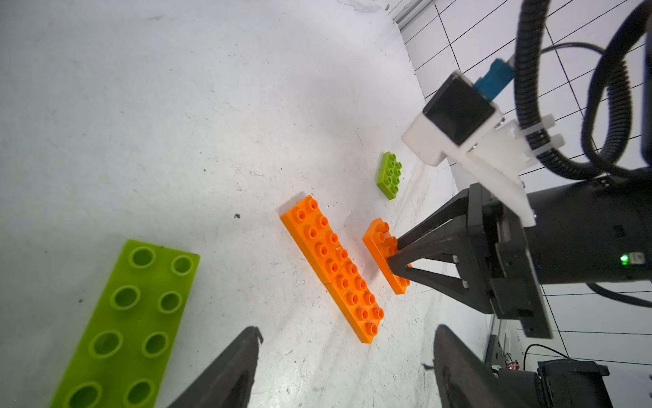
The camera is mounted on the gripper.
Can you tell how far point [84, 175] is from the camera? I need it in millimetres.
105

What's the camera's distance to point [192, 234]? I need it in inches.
5.1

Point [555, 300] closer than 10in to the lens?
no

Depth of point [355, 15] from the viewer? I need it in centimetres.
41.8

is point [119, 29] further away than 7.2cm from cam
yes

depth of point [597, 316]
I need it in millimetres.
473

